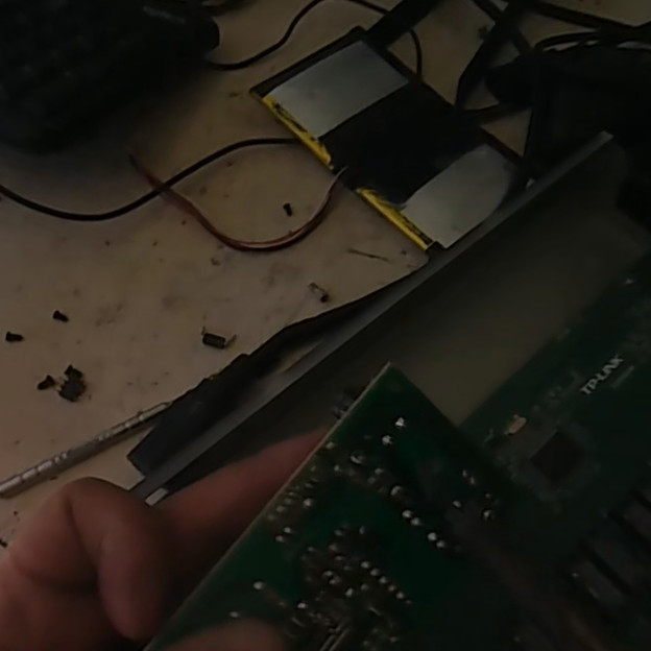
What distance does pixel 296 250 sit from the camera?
0.292 meters

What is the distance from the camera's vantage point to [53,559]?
0.438 feet

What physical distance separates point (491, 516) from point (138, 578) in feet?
0.282

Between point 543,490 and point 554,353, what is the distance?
0.204 ft

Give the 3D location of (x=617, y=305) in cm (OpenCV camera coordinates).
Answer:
(13.6, -0.9, 27.4)

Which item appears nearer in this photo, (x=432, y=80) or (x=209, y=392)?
(x=209, y=392)

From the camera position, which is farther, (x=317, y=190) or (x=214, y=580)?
(x=317, y=190)

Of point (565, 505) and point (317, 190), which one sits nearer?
point (565, 505)

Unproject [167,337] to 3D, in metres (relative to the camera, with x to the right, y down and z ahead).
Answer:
(-0.072, 0.005, 0.267)

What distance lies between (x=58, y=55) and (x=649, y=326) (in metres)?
0.307

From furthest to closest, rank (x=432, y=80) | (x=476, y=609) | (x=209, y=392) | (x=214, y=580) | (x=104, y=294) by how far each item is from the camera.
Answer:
1. (x=432, y=80)
2. (x=104, y=294)
3. (x=209, y=392)
4. (x=476, y=609)
5. (x=214, y=580)

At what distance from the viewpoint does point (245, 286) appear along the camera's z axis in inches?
11.08

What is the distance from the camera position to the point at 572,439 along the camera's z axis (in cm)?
24.0

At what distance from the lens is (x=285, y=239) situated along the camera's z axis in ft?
0.969

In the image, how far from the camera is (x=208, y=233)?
0.294 m

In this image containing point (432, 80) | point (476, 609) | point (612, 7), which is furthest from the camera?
point (612, 7)

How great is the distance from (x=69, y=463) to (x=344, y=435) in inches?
5.81

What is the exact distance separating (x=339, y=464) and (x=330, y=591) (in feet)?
0.099

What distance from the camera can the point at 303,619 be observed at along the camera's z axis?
13.5 centimetres

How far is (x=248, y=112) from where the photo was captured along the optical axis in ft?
1.102

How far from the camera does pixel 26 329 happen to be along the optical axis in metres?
0.264

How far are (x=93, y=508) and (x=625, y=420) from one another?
20.7cm

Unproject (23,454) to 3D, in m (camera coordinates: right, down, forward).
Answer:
(-0.123, 0.052, 0.239)
